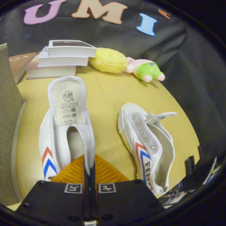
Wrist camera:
The counter located at x=106, y=94 lies at roughly 0.299 m from the camera.
The range from the camera to point x=117, y=110 is 0.270 m.
Seen from the camera, point x=16, y=70 lies at a depth of 0.188 m.
The camera sees point x=132, y=68 at a depth of 0.437 m.
The depth offset of point x=67, y=55 relative to point x=82, y=180 is 0.165 m.
Going straight from point x=16, y=70 to point x=82, y=180 covers 0.372 m.
